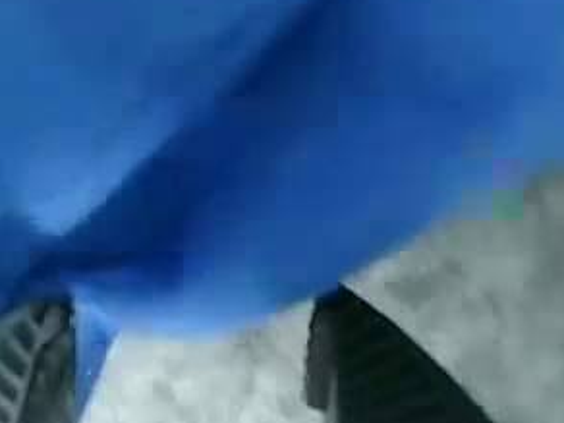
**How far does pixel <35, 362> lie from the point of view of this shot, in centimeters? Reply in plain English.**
Somewhere near 10.5cm.

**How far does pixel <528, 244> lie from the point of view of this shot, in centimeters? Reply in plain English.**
Somewhere near 17.0cm.

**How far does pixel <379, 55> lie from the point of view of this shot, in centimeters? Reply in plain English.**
Somewhere near 13.2cm.

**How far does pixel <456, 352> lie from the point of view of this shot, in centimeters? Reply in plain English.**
Somewhere near 18.1cm.

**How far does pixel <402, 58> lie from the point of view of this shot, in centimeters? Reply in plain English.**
Somewhere near 13.3cm.

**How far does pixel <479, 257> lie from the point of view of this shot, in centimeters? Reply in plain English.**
Somewhere near 16.8cm.

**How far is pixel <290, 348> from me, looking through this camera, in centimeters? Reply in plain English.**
It's roughly 16.9cm from the lens.

